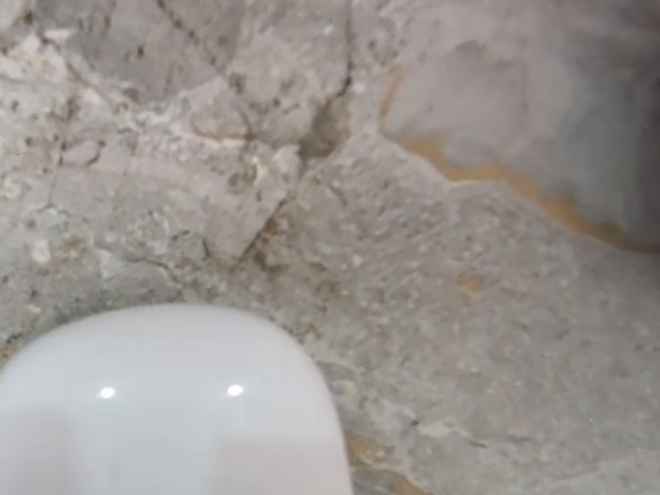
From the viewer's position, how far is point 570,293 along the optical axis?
0.118 m

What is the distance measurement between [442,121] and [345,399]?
0.044 metres

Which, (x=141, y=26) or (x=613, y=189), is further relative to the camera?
(x=613, y=189)

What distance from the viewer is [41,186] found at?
0.092 m

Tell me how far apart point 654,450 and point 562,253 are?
0.039 metres

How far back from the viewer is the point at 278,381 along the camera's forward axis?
92mm

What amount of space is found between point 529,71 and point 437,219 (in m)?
0.024

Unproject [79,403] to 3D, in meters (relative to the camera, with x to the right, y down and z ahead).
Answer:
(-0.035, 0.020, 0.082)

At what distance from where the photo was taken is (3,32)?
0.088 meters

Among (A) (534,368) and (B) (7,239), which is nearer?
(B) (7,239)

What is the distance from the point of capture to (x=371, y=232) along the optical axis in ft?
0.351

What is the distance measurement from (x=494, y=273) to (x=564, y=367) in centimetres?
2.1

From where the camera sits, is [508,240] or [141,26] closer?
[141,26]

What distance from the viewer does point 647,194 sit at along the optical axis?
0.119m

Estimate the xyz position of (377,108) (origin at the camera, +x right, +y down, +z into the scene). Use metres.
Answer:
(0.006, -0.019, 0.105)

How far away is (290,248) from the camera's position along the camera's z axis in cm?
10.4

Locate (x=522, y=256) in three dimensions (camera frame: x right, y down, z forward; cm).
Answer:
(2.9, 0.2, 11.4)

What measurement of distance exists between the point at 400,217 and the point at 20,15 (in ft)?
0.214

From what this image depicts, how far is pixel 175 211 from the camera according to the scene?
9.8cm

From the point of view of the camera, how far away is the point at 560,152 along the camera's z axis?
0.114 meters
